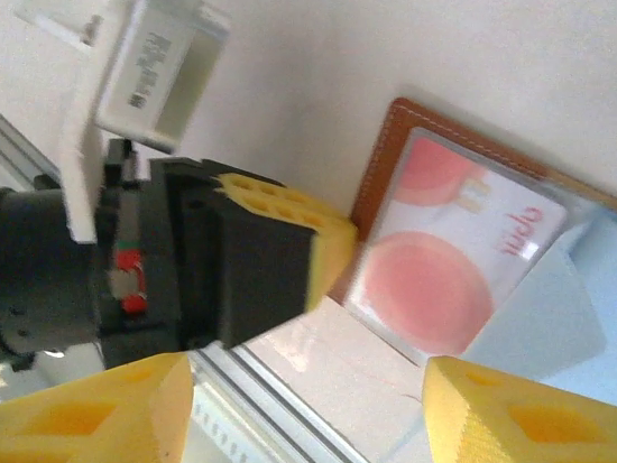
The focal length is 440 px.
Is the point at column 114, row 438 more in the foreground than the point at column 289, row 380? True or false?
true

Which one is more in the foreground, the point at column 453, row 335 or the point at column 357, row 403? Tell me briefly.
The point at column 453, row 335 is closest.

Camera distance of the point at column 35, row 349? No need to be exact. Tell me briefly.
Roughly 145 mm.

Now find how far the point at column 383, row 113 is from the point at column 35, row 349. No need to be exact. Tell me briefly.
Around 149 mm, point to point.

the depth at the point at column 383, row 113? No need to be exact. Tell me briefly.
171 mm from the camera.

